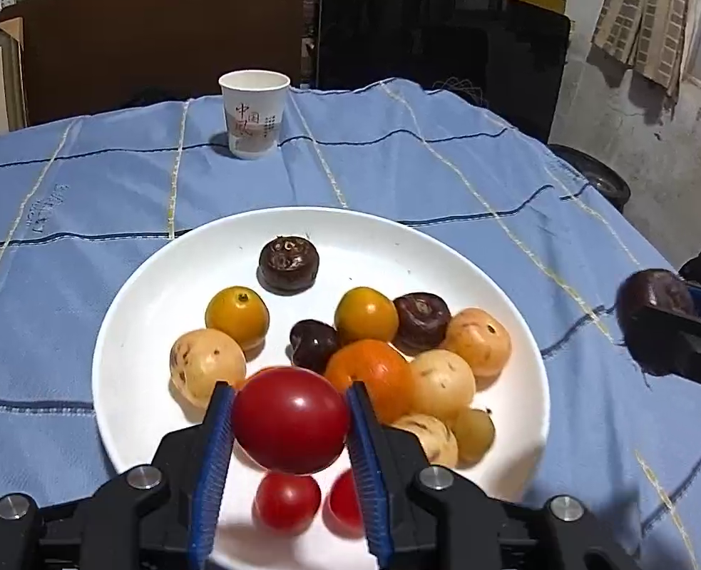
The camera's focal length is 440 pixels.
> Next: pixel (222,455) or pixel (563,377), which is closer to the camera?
pixel (222,455)
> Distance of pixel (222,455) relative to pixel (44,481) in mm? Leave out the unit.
164
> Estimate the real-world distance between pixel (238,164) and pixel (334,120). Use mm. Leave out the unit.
166
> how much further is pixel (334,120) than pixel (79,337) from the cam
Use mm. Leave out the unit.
295
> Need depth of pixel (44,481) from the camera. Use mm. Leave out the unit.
173
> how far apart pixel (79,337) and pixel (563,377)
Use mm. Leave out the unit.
334
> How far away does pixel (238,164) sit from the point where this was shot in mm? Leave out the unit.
436
